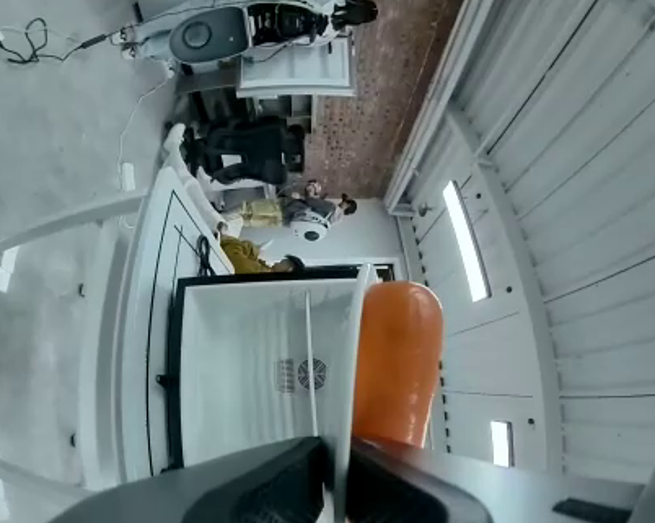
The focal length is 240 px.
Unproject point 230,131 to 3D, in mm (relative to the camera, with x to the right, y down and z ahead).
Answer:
(-760, -1071, 1861)

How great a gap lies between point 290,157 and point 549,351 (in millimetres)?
2444

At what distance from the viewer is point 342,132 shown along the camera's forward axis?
288.9 centimetres

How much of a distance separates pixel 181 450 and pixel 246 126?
2.206m

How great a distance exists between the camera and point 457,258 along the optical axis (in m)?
2.713

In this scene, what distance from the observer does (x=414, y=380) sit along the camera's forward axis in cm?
9.5

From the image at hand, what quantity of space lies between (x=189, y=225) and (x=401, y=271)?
3348 mm

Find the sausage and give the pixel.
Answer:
[393,365]

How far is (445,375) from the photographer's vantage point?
109.68 inches

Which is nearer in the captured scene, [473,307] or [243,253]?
[243,253]

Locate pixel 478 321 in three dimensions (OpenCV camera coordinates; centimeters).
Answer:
(159.0, 57.7, 228.0)

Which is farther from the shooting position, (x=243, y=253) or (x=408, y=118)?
(x=408, y=118)

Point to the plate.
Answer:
(341,391)

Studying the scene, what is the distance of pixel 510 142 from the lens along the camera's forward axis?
1.837m

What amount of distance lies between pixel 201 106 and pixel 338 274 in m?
2.810

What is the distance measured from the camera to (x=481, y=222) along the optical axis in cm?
227.2

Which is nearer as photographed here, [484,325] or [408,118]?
[484,325]

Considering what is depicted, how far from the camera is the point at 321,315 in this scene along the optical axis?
65.5 centimetres

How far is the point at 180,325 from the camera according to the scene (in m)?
0.418
